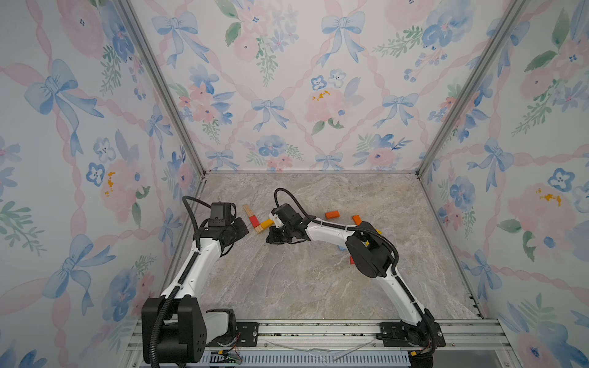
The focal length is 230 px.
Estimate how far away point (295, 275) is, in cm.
88.7
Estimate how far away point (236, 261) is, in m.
0.926
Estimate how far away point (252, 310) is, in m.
0.809
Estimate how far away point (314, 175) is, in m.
1.231
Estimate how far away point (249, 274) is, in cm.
88.7
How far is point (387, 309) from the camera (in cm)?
81.3
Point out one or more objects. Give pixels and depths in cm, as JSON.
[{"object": "red rectangular block", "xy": [254, 221], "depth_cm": 103.5}]
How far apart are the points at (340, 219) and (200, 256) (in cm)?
67.3
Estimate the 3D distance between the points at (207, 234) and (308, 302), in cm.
45.5
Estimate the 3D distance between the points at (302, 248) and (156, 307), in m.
0.613
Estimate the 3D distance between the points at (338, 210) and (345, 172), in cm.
26.6
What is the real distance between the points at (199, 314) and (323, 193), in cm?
81.6
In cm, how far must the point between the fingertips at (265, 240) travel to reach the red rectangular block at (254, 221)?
11.7
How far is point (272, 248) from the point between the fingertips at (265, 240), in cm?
4.5
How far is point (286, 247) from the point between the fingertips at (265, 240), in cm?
9.1
